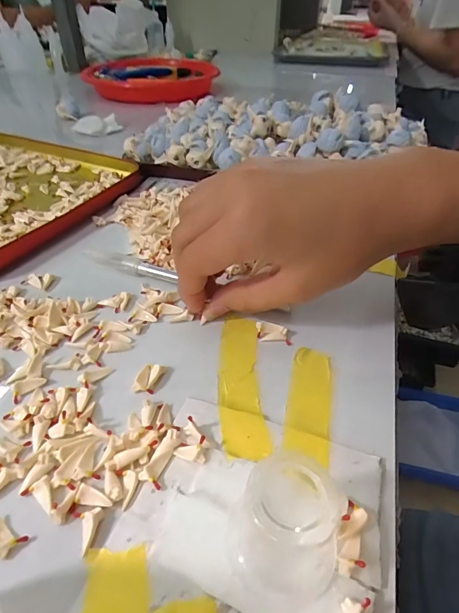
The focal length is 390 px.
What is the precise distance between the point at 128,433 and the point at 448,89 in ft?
4.327

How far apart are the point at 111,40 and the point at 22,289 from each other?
2.301 feet

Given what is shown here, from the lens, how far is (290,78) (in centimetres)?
87.9

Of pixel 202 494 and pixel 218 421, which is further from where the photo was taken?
pixel 218 421

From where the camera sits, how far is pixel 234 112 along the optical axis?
478mm

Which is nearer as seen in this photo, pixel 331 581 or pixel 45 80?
pixel 331 581

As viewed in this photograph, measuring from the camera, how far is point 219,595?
0.124m

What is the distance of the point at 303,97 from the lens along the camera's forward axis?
722 mm

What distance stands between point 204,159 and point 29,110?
0.638 meters

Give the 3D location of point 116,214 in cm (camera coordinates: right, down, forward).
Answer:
(-9.3, -7.6, 32.0)

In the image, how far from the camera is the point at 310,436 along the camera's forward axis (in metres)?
0.170

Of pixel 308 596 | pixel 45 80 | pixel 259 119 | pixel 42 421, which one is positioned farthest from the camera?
pixel 45 80

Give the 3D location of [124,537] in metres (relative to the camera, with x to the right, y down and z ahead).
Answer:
(-0.038, 0.083, 0.139)

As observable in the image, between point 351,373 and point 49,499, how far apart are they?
14.7 centimetres

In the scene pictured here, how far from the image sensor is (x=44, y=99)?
2.619ft

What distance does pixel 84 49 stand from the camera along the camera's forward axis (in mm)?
765

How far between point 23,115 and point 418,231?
884 millimetres

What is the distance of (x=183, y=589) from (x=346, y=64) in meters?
0.969

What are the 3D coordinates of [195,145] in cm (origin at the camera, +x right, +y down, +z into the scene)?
(-3.2, -15.2, 36.7)

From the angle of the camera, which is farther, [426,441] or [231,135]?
[426,441]

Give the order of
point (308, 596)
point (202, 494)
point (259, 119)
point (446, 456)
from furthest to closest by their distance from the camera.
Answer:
point (446, 456), point (259, 119), point (202, 494), point (308, 596)

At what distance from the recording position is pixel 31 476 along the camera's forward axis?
154 mm

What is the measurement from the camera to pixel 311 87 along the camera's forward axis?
878mm
